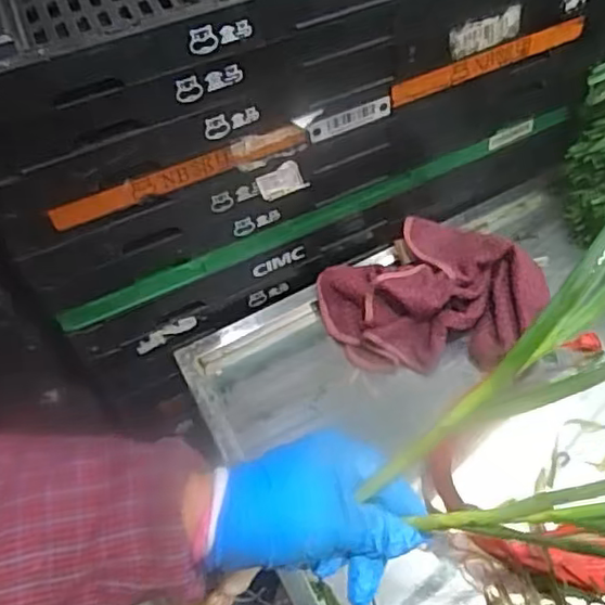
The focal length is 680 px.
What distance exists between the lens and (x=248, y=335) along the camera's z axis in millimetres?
715

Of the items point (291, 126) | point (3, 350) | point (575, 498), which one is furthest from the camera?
point (3, 350)

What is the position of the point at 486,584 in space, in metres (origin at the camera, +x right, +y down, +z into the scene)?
(0.148, 0.225, 0.555)

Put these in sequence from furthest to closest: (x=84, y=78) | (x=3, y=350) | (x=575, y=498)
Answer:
(x=3, y=350) > (x=84, y=78) > (x=575, y=498)

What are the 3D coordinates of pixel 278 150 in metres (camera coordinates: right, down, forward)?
(-0.020, -0.131, 0.577)

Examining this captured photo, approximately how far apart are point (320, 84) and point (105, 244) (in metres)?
0.224

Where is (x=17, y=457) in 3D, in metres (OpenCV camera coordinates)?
(-0.157, 0.084, 0.399)

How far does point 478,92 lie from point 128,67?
1.081 feet

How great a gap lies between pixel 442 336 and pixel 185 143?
302mm

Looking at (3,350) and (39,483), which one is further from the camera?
(3,350)

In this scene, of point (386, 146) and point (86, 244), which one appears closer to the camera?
point (86, 244)

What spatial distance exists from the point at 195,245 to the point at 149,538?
310 mm

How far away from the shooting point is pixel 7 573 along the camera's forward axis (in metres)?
0.369

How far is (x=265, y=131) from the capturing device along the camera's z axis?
0.556 m

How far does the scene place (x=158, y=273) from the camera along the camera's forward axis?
0.637 m

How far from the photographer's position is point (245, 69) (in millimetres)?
504

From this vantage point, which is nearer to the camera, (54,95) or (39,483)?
(39,483)

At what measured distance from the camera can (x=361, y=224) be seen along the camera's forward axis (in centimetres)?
71.2

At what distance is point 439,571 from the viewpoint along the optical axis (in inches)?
22.27

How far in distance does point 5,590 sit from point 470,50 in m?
0.512

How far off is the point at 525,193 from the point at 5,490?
60.5 cm

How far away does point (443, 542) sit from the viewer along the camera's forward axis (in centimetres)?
57.6

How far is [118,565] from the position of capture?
37.3 cm
